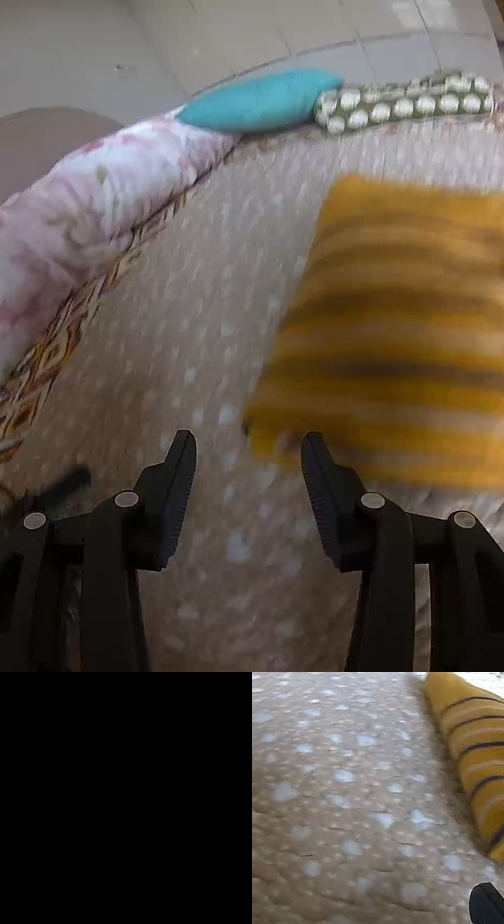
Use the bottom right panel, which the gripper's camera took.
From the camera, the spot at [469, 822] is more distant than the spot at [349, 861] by 5.7 centimetres.
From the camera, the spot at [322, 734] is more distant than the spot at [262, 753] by 4.2 centimetres.
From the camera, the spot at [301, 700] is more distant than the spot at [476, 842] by 8.3 centimetres.
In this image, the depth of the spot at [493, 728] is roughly 24.5 centimetres.
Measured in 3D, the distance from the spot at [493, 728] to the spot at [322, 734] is 15.6 centimetres.
